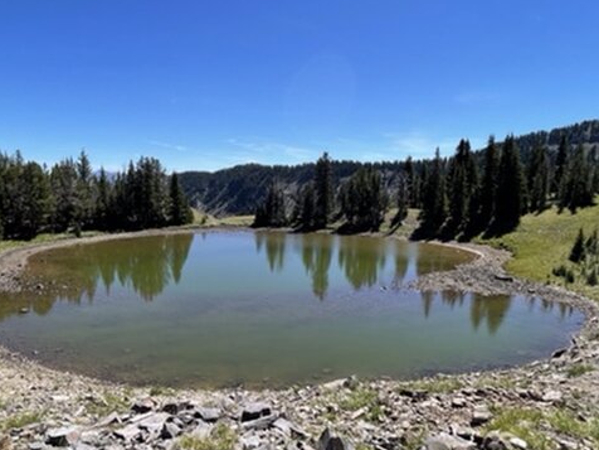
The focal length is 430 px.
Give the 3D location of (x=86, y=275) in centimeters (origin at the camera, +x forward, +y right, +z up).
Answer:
(3738, -1958, -465)

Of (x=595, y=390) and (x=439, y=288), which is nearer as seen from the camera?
(x=595, y=390)

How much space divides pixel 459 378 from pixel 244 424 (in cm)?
927

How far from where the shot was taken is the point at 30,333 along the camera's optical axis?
20.8 metres

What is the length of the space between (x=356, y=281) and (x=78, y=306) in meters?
22.3

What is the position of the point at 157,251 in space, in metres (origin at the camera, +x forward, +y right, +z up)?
(54.21, -18.62, -3.52)

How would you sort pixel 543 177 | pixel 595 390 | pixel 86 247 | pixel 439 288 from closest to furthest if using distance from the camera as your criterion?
pixel 595 390
pixel 439 288
pixel 86 247
pixel 543 177

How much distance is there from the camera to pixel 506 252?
175 feet

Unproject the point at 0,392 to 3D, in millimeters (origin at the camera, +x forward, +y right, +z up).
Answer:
(11882, -8917, -4995)

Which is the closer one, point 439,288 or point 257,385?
point 257,385

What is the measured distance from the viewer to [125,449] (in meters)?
6.66

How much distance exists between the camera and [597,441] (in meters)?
7.80

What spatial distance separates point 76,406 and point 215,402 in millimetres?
3507

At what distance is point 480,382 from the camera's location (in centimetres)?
1249

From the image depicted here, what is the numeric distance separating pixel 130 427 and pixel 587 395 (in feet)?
32.5

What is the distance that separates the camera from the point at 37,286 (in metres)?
31.5

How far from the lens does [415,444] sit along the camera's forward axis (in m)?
7.40

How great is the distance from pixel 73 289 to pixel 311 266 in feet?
77.3

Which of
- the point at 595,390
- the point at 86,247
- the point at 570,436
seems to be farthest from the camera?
the point at 86,247

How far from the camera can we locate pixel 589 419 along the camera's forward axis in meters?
8.81

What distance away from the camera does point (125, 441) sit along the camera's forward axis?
22.8ft

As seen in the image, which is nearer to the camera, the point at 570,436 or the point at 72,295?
the point at 570,436

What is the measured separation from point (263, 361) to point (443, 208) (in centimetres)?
6234
